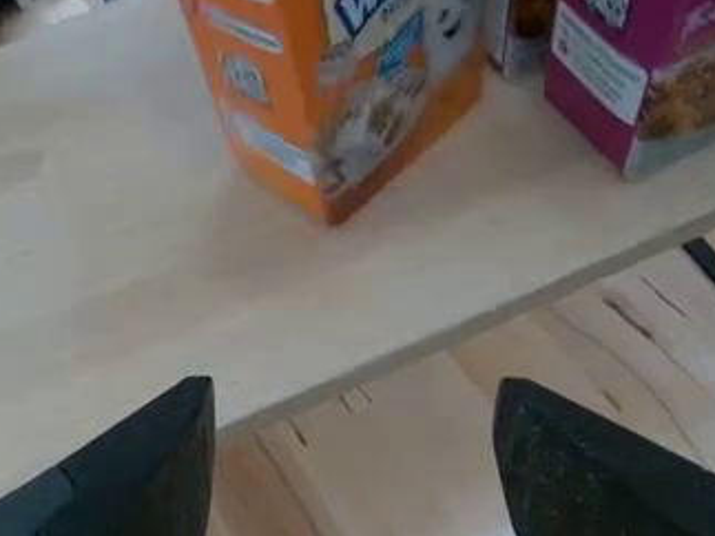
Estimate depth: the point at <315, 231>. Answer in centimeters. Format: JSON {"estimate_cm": 21.4}
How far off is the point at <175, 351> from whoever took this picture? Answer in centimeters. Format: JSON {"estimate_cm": 19.4}
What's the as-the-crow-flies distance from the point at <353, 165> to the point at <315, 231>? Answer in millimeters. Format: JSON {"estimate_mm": 25}
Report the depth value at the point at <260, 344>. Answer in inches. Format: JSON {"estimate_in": 7.6}
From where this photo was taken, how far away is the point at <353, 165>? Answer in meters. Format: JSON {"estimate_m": 0.201}
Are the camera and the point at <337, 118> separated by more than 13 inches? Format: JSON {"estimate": false}
